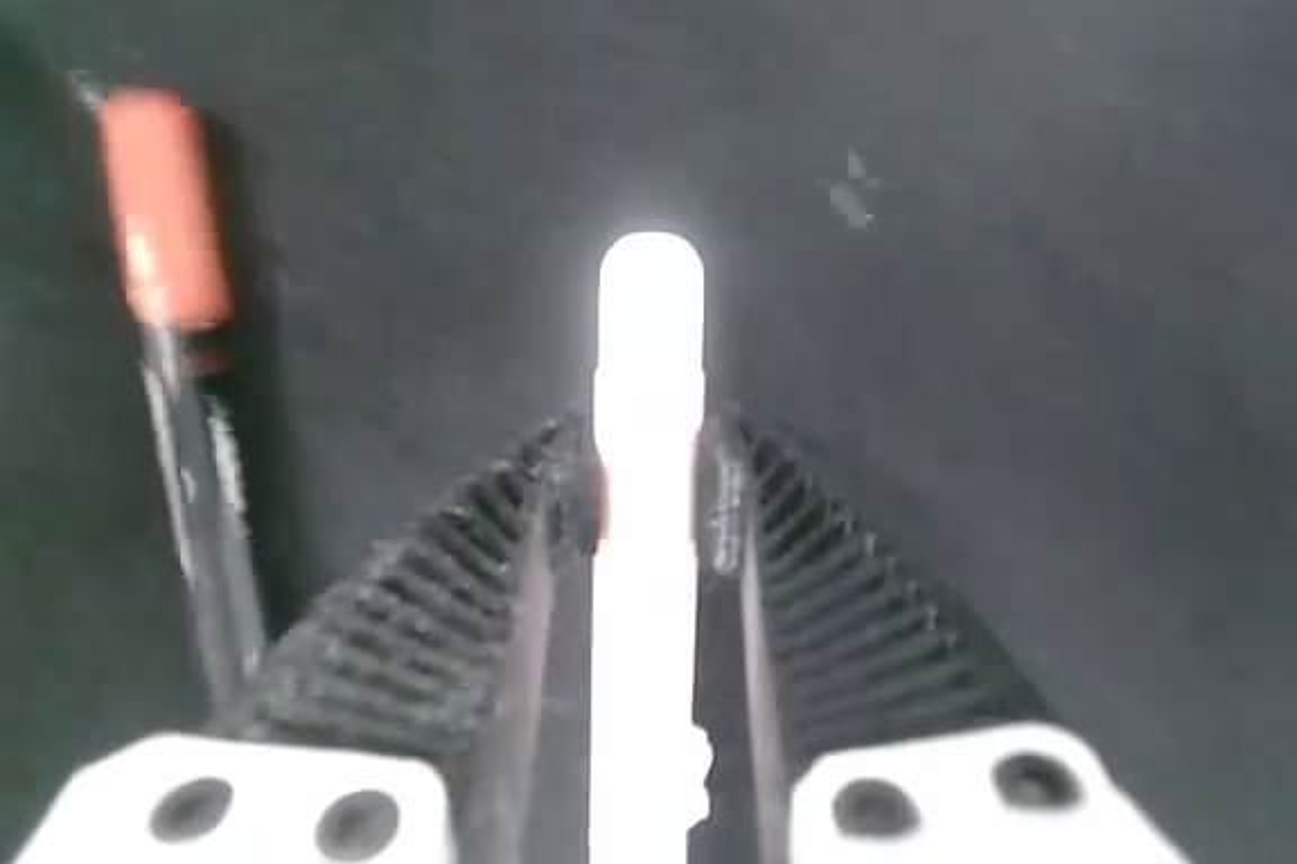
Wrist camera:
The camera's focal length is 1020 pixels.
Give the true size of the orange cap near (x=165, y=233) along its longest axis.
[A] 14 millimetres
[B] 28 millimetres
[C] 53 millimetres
B
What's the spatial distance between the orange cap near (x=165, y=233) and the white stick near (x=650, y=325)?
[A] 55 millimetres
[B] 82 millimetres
A
